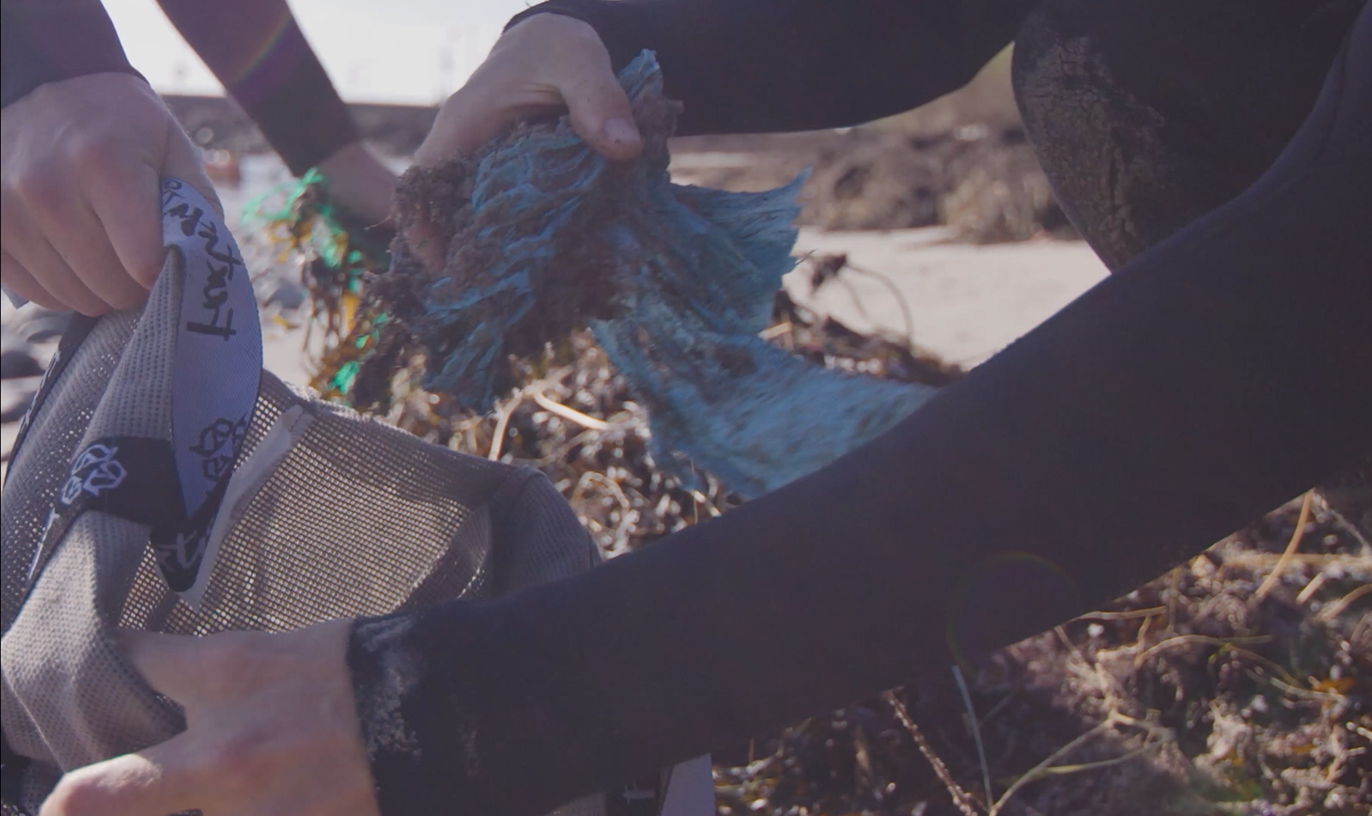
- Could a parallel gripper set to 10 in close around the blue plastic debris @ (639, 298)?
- Yes.
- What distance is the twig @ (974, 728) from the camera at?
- Around 86.4 cm.
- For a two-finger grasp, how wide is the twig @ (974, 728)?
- Around 0.5 cm.
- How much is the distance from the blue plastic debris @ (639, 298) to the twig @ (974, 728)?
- Around 30.9 cm.
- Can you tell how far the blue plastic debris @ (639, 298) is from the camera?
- Around 78.5 cm.
